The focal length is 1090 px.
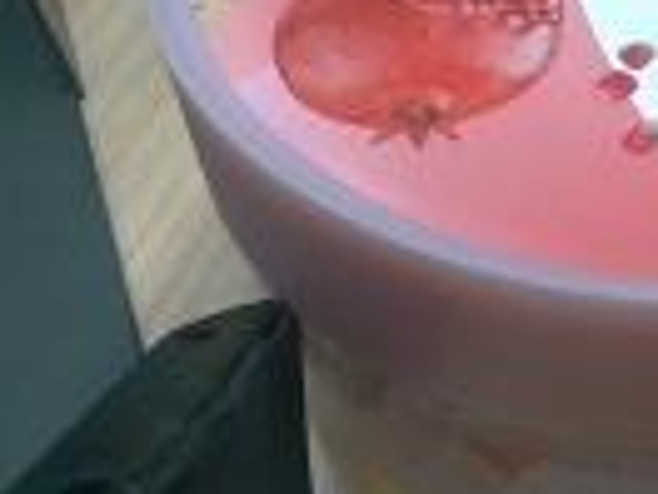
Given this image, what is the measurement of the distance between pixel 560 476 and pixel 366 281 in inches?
0.84

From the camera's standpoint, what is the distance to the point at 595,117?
7.1 cm

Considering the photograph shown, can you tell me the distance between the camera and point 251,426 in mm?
85

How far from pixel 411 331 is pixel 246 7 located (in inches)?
1.05

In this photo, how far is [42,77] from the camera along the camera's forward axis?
0.672 feet

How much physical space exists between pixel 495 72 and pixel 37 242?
0.12m

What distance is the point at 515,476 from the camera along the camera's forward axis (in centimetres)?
8.2

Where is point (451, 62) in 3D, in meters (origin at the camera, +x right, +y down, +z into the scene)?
(0.009, -0.013, 0.076)

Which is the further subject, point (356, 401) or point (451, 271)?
point (356, 401)

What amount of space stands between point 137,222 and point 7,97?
0.04 metres

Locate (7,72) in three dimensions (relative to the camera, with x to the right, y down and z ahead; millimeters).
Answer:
(-54, -30, 207)

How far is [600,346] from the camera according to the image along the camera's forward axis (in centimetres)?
6.6

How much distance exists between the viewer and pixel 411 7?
8.0 centimetres

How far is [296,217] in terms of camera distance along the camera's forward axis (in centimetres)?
7.5

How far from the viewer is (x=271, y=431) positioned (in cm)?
8.8

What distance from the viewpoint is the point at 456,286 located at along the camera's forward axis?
2.65 inches

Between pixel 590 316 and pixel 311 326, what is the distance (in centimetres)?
3.0

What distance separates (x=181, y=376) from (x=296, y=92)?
2.4 cm

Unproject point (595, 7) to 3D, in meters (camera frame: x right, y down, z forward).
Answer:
(0.019, -0.017, 0.077)

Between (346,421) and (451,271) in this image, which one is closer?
(451,271)
